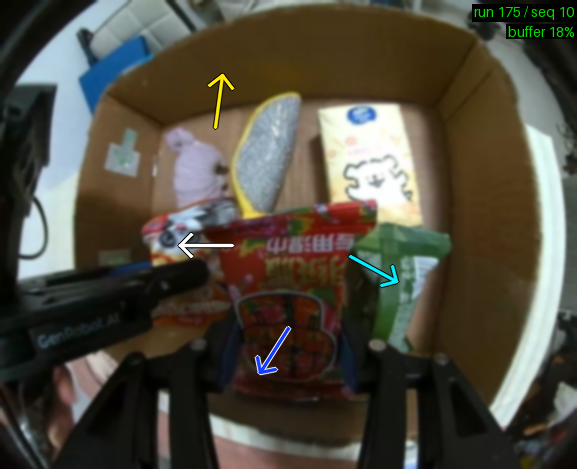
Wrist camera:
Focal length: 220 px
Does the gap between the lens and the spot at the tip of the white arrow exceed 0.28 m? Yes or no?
No.
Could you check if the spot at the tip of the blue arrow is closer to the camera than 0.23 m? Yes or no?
Yes.
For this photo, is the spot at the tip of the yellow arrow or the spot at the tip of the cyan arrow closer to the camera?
The spot at the tip of the cyan arrow.
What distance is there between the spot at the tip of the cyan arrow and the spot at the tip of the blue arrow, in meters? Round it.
0.09 m.
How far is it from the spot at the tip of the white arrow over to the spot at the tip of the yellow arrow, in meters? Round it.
0.15 m.
